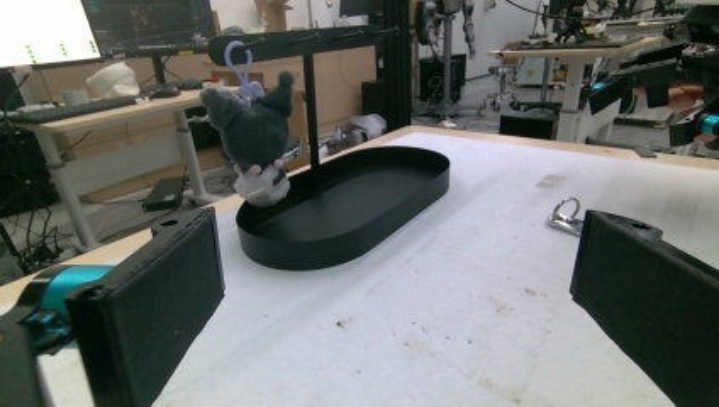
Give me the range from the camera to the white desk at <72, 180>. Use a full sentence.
The range from the camera to the white desk at <72, 180> is 153.0 cm.

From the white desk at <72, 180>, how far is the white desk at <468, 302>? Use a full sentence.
The segment joining the white desk at <72, 180> and the white desk at <468, 302> has a length of 180.8 cm.

